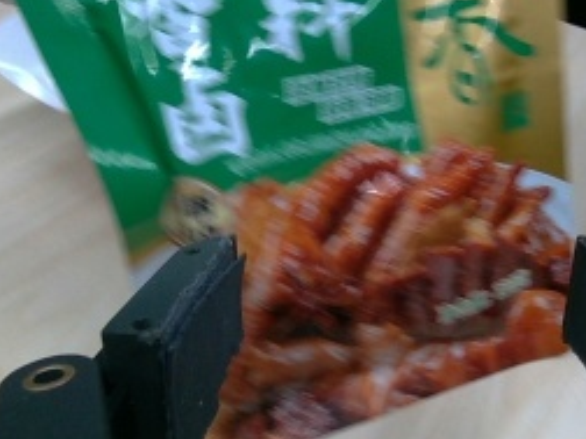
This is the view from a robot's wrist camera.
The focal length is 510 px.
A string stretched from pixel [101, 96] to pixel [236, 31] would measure 4.1 cm.
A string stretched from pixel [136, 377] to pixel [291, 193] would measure 10.3 cm.
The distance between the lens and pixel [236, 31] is 14.9 cm.
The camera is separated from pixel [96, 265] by 23.8 cm.
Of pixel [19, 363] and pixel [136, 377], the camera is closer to pixel [136, 377].
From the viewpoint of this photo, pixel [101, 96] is 14.7 cm away.
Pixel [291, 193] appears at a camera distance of 16.4 cm.
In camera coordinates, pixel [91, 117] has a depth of 14.7 cm.
